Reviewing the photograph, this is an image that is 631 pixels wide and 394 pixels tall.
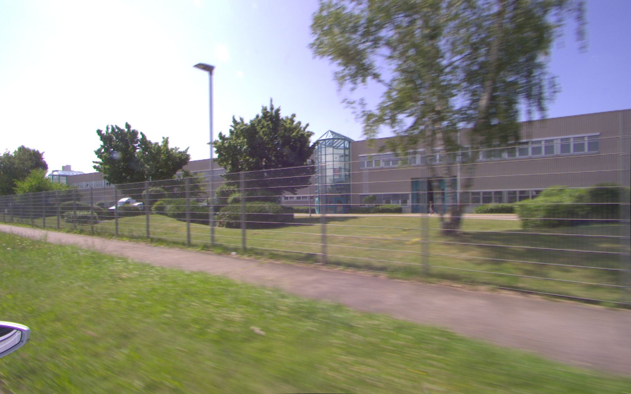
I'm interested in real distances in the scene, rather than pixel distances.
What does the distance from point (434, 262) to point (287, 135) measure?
18862 millimetres

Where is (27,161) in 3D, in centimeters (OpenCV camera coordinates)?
(-4057, -562, 4542)

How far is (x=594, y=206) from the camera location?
7.86 meters

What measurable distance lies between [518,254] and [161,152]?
29.0 metres

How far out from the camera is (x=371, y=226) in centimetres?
1755

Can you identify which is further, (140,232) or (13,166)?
(13,166)

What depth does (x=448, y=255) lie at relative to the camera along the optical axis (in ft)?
21.2

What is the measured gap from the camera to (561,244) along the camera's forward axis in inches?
250

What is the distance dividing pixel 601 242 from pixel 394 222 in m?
12.9

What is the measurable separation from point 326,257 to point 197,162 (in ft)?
211

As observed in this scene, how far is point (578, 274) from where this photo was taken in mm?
5113

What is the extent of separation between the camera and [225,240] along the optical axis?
399 inches

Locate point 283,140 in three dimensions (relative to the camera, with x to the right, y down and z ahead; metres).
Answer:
(-2.42, -4.46, 23.96)

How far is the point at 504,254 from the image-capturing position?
622 cm

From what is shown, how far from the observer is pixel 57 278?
5928 mm

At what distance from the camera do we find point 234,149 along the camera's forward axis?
22.8 meters

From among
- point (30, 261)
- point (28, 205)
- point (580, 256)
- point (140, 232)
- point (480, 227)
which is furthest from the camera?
point (28, 205)

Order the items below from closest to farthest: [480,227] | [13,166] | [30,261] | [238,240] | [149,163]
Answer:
[30,261] < [238,240] < [480,227] < [149,163] < [13,166]

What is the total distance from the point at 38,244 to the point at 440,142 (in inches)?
483

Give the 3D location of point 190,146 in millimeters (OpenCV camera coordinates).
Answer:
(-12261, -5325, 31423)

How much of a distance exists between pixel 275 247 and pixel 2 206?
28.6 m

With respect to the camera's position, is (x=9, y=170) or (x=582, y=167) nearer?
(x=582, y=167)

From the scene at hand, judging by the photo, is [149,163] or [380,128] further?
[149,163]
